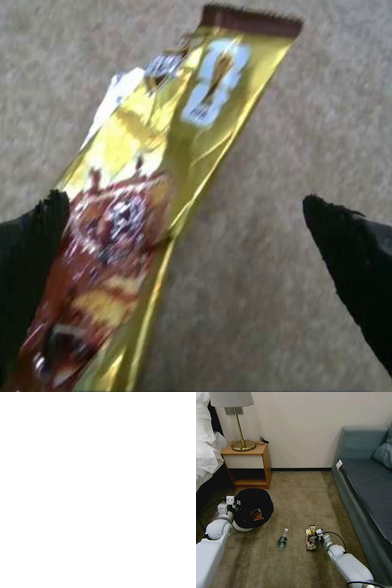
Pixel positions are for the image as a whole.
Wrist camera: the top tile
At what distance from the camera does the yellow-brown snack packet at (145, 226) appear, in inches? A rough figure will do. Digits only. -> 5
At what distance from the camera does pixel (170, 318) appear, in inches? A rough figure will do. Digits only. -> 5
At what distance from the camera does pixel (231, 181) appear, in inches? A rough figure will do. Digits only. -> 6
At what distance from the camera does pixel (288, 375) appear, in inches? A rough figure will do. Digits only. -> 5
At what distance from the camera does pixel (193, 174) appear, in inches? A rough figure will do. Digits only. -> 5
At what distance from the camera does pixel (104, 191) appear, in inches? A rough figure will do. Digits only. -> 5
